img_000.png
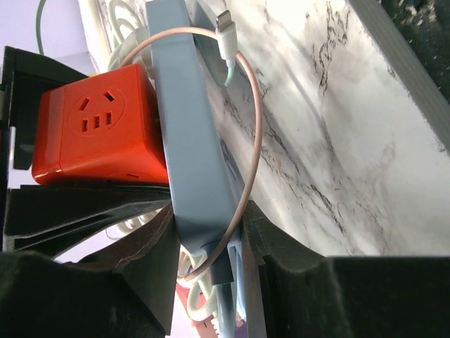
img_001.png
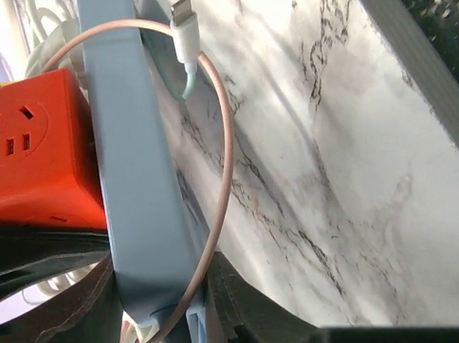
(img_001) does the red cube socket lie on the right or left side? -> Left.
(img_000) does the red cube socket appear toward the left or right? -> Left.
